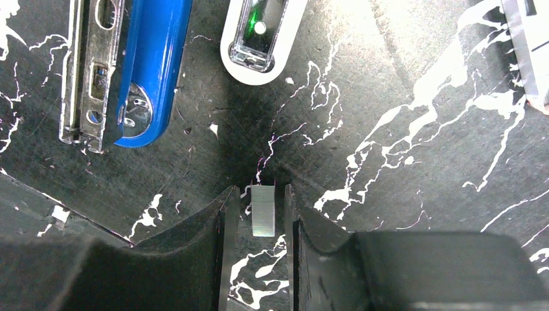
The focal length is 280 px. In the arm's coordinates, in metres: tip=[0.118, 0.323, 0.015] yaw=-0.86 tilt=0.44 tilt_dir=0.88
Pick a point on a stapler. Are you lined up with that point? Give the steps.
Stapler: pixel (126, 35)
Spot straight below the gripper: (260, 191)
Error right in the picture ≈ -0.041 m
Error up in the picture ≈ 0.077 m
Picture right, in the arm's axes = (cos(yaw), sin(yaw)) = (cos(-0.86), sin(-0.86)) = (0.652, -0.758)
Picture up, in the arm's axes = (-sin(yaw), cos(yaw)) = (0.758, 0.652)
Move = error right * picture right + error up * picture up = -0.041 * (0.652, -0.758) + 0.077 * (0.758, 0.652) = (0.032, 0.081) m
New position = tip + move = (0.118, 0.323) + (0.032, 0.081) = (0.150, 0.404) m
Length of the move = sqrt(0.032^2 + 0.081^2) = 0.087 m
Lined up (within 0.02 m)? 0.087 >= 0.02, so no
